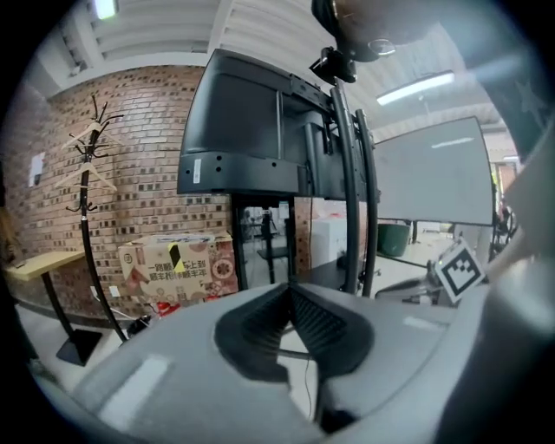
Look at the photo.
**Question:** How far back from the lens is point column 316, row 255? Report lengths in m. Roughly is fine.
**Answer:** The depth is 1.18 meters.

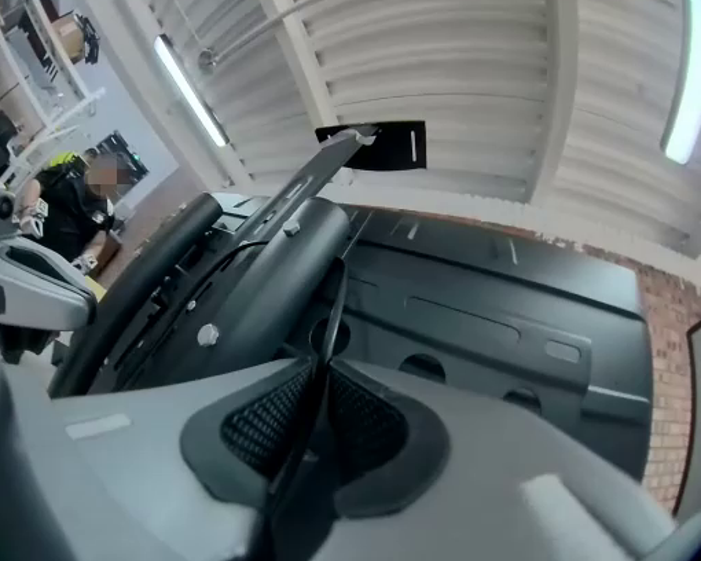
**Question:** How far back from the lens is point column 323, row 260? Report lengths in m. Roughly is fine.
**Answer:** The depth is 0.15 meters.

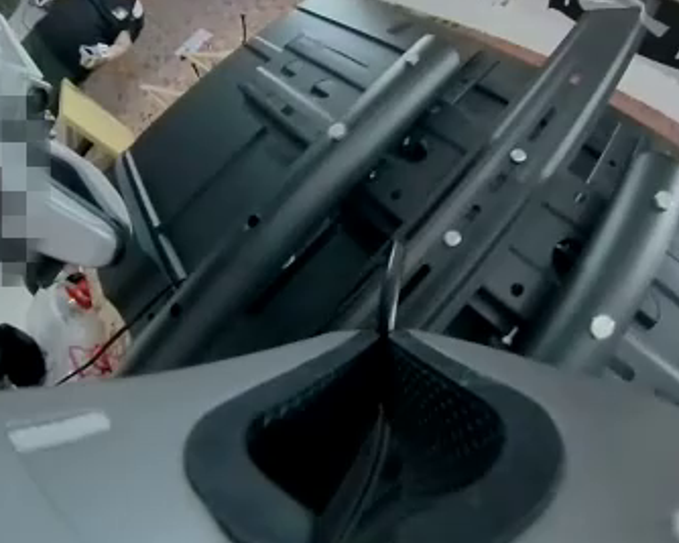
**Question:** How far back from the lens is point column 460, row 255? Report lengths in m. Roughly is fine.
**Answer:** The depth is 0.21 meters.

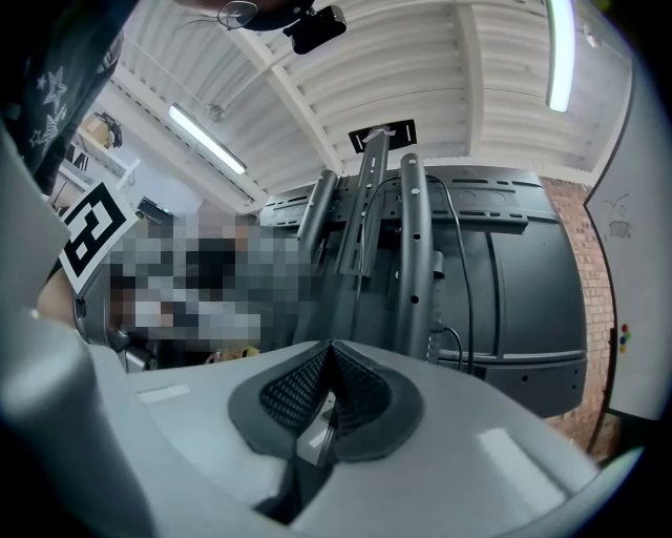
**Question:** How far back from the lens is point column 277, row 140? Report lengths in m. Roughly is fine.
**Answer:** The depth is 1.54 meters.

